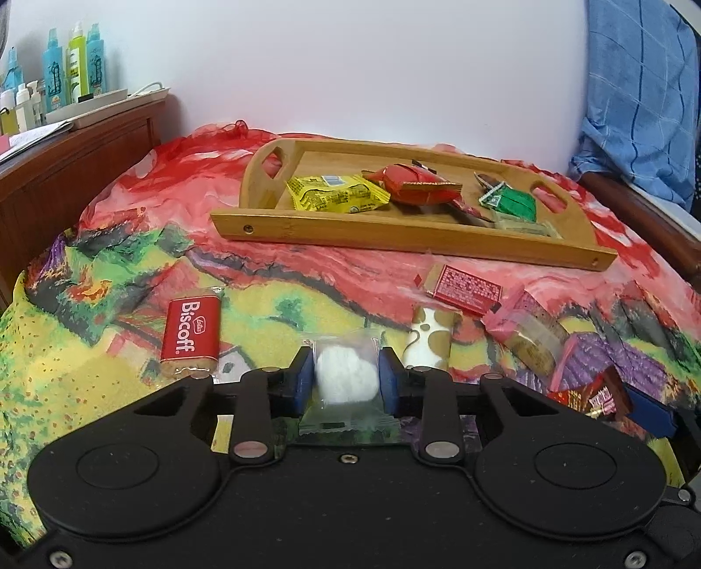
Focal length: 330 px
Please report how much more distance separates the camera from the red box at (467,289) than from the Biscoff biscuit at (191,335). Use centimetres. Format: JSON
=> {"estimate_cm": 4.6}
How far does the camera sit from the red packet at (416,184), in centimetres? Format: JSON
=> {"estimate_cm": 25.9}
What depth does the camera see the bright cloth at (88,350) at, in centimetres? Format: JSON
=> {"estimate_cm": 16.0}
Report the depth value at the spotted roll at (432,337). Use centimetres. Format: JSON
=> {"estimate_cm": 17.8}
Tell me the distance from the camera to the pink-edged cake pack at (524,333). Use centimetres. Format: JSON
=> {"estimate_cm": 17.4}
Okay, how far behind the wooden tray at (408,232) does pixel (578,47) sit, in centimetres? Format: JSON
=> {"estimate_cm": 22.9}
